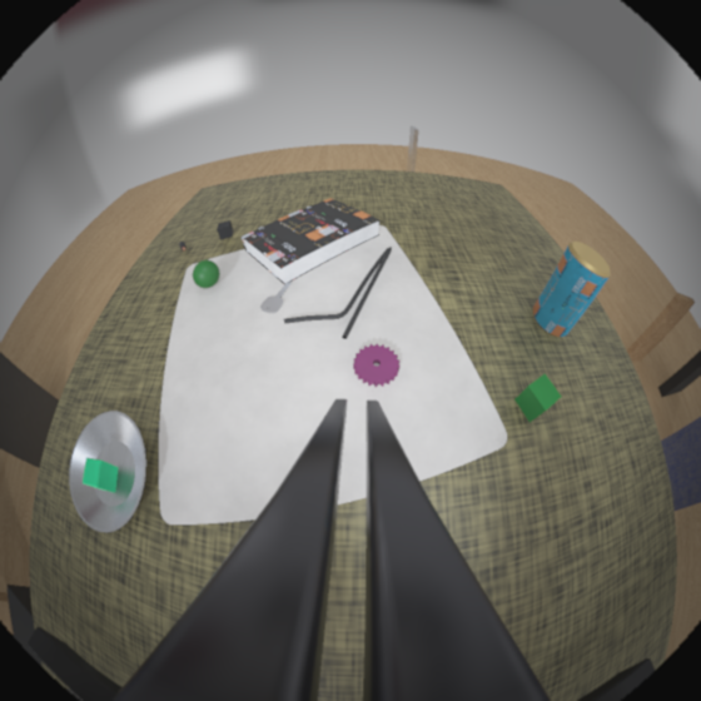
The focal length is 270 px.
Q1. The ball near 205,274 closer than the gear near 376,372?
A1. no

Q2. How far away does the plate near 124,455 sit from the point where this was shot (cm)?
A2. 22.0cm, roughly.

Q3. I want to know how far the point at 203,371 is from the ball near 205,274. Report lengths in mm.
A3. About 144mm apart.

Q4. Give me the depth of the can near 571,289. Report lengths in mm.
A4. Around 248mm.

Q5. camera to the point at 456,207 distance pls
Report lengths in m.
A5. The camera is 0.516m from the point at 456,207.

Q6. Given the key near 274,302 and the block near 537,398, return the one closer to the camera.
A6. That would be the block.

